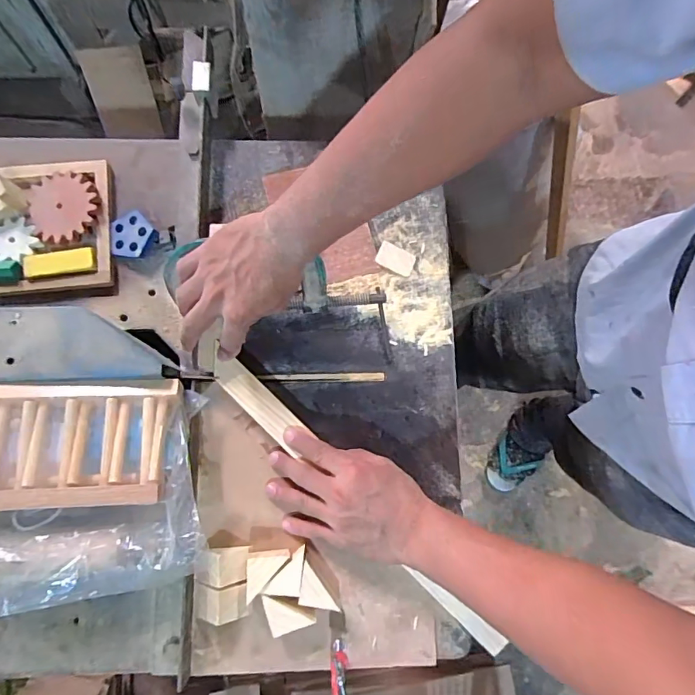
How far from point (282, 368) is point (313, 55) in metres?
0.50

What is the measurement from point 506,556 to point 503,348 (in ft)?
1.03

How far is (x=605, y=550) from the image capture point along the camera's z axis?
1.24 meters

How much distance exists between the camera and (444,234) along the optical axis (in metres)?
0.58

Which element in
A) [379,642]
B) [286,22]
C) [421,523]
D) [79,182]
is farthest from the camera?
[286,22]

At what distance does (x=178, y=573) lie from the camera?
428mm

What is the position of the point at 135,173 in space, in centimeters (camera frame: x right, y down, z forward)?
(-26.6, -21.8, 59.1)

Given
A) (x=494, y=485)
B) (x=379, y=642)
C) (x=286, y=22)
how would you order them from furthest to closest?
1. (x=494, y=485)
2. (x=286, y=22)
3. (x=379, y=642)

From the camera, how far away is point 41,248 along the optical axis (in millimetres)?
551

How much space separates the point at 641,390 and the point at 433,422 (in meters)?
0.21

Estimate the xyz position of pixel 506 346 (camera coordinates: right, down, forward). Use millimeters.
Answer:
(214, -2, 633)

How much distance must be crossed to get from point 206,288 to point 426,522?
12.00 inches

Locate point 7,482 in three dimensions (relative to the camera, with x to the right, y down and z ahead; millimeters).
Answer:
(-312, 124, 432)

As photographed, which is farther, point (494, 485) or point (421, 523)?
point (494, 485)

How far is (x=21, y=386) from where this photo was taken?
44.5cm

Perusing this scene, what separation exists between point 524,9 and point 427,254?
0.32 meters

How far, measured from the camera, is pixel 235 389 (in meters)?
0.51

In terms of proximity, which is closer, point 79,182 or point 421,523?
point 421,523

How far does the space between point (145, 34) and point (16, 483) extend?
811mm

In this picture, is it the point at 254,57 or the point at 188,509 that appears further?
the point at 254,57

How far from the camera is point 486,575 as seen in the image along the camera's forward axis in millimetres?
377

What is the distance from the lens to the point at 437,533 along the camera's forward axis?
0.43m

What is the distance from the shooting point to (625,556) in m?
1.24
